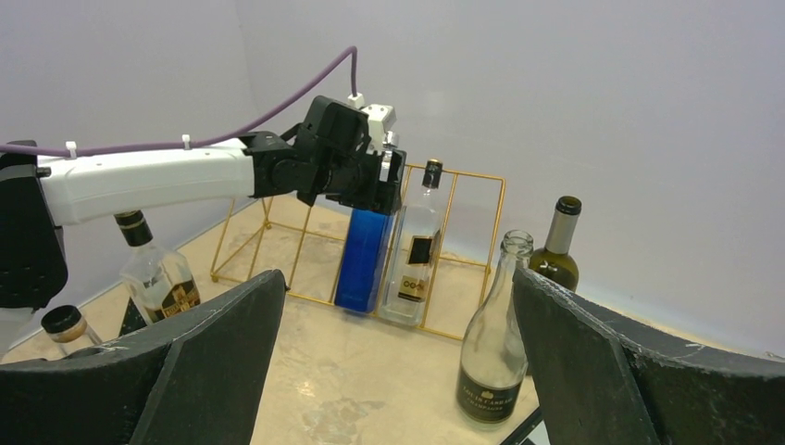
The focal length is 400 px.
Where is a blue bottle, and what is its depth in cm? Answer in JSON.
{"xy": [364, 252], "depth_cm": 67.8}
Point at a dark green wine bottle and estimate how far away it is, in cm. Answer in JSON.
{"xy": [552, 263], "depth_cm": 50.5}
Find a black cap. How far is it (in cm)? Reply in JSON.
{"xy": [61, 319], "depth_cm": 37.0}
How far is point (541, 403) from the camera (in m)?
0.113
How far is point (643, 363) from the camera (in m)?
0.068
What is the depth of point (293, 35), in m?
0.843
